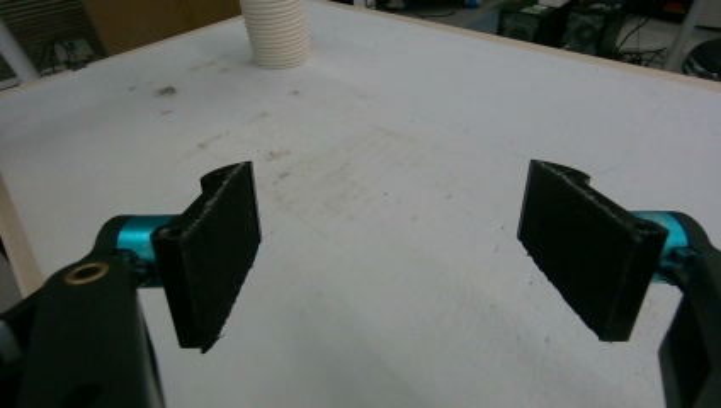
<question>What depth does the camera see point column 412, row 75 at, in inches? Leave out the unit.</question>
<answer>16.0</answer>
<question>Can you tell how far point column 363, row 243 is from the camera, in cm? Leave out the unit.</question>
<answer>23.2</answer>
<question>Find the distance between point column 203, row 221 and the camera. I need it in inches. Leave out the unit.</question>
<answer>3.1</answer>
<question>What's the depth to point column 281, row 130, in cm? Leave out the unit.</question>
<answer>34.1</answer>
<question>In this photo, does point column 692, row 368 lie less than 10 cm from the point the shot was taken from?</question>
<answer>yes</answer>
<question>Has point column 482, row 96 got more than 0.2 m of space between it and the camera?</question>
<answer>yes</answer>
